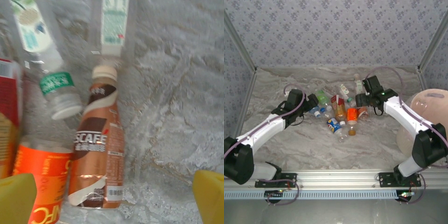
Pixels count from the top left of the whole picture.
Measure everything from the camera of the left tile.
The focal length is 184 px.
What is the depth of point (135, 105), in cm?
25.6
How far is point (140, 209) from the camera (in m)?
0.233
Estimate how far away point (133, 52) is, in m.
0.269
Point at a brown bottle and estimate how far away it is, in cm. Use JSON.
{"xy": [97, 153], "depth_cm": 18.5}
